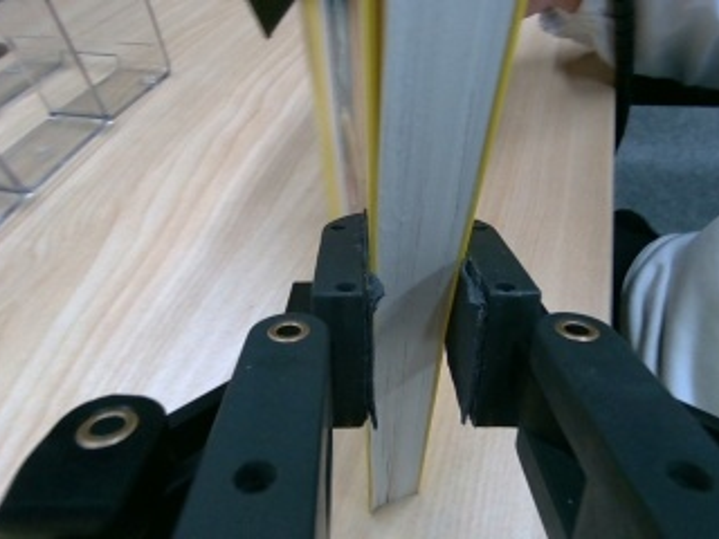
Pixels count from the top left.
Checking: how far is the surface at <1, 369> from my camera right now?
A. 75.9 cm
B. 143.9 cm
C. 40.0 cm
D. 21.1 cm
D
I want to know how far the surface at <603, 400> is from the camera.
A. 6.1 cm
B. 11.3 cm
A
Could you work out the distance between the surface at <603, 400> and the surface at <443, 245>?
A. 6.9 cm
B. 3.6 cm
B
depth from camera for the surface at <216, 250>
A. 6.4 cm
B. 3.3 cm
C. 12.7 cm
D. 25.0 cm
D
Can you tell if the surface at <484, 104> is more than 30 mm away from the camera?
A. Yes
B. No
A
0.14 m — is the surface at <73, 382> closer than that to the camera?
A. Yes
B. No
B
